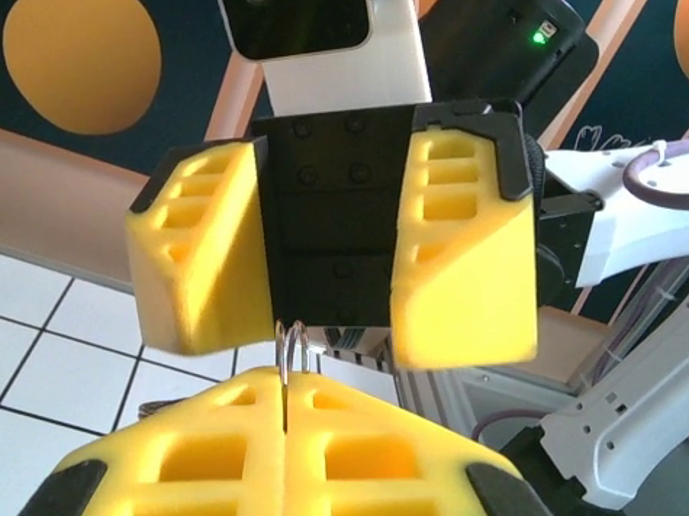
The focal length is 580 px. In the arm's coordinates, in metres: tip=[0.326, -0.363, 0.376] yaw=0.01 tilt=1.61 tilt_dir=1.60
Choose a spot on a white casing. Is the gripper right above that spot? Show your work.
White casing: pixel (679, 377)
Where the gripper would land: below the image
Gap right in the image ~ 0.324 m
Gap up in the image ~ 0.235 m
Image right, in the arm's axes = (cos(yaw), sin(yaw)) = (cos(0.01), sin(0.01)) = (1.000, 0.010)
Image up, in the arm's axes = (-sin(yaw), cos(yaw)) = (-0.010, 1.000)
Move = gap right * image right + gap up * image up = 0.324 * (1.000, 0.010) + 0.235 * (-0.010, 1.000) = (0.322, 0.238) m
New position = tip + move = (0.326, -0.363) + (0.322, 0.238) = (0.648, -0.125) m
Length of the move = sqrt(0.322**2 + 0.238**2) = 0.400 m
Lined up (within 0.02 m)? 0.400 >= 0.02, so no
